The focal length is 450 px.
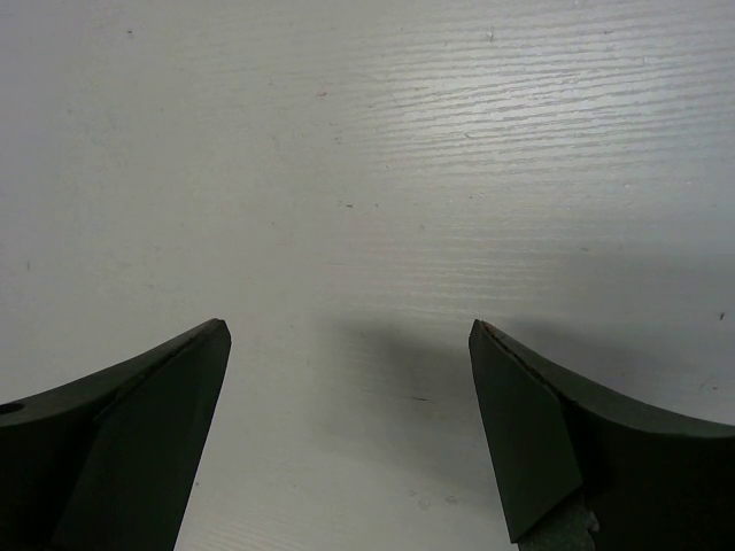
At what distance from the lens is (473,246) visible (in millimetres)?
189

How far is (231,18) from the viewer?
0.218 m

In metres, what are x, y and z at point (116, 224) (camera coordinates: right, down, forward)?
(-0.156, -0.036, 0.278)

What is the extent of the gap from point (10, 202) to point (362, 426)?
11.82 inches

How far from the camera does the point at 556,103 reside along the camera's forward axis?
0.167 meters

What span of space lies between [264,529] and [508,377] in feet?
0.742

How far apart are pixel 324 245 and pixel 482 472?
130 millimetres

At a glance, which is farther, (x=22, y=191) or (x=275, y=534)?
(x=22, y=191)

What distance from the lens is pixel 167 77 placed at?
9.49 inches

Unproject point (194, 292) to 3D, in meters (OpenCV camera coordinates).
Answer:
(-0.101, 0.006, 0.260)

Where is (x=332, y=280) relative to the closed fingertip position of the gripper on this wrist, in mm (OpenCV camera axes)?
(-11, -17, 71)

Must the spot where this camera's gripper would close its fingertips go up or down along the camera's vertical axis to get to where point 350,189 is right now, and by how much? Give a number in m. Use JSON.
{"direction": "up", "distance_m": 0.059}

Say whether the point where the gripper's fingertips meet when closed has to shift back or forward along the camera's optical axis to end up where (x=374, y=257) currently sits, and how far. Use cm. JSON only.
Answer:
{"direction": "forward", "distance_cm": 6.0}

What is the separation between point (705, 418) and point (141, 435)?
0.188m

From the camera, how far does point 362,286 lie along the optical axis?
0.704 feet

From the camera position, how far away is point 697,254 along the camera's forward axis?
0.516ft

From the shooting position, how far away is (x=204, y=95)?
233mm

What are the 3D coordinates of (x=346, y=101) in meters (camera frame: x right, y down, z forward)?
(-0.010, -0.081, 0.202)

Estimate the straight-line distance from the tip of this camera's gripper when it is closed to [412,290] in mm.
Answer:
62

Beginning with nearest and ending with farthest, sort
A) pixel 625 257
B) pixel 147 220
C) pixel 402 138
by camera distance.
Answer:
pixel 625 257, pixel 402 138, pixel 147 220

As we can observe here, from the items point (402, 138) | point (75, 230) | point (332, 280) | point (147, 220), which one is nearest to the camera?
point (402, 138)

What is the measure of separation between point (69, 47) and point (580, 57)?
0.932ft

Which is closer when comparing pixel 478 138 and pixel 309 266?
pixel 478 138

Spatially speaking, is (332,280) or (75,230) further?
(75,230)

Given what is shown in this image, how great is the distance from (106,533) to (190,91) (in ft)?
0.717

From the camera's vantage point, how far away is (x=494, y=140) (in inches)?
7.03

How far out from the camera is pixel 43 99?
0.286m
